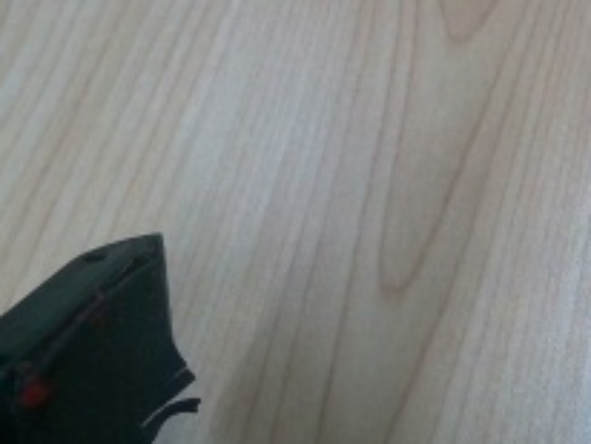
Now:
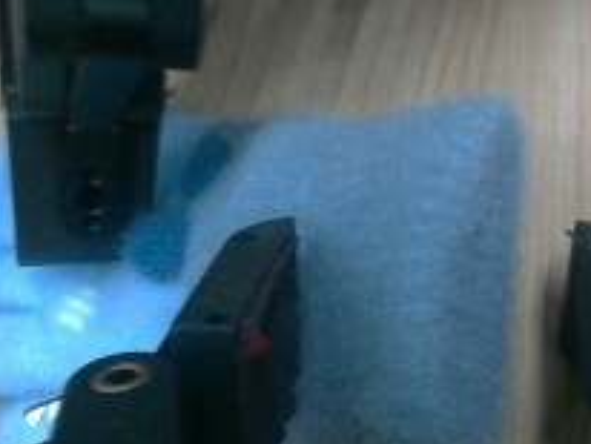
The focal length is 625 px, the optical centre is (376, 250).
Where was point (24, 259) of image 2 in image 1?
out of view
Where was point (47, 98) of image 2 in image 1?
out of view
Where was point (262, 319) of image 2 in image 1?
on the gripper
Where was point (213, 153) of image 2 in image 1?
out of view
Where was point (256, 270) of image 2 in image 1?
on the gripper
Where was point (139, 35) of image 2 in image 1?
moved
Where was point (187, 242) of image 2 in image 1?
out of view
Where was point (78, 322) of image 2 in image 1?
out of view
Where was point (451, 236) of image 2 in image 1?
out of view
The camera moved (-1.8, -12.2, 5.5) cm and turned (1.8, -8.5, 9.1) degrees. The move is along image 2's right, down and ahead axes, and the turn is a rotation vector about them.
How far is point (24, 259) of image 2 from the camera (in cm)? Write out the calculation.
Match in image 1: out of view, so can't triangulate
Estimated depth ≈ 10.1 cm
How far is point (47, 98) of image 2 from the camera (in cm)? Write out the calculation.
Match in image 1: out of view, so can't triangulate
Estimated depth ≈ 8.1 cm
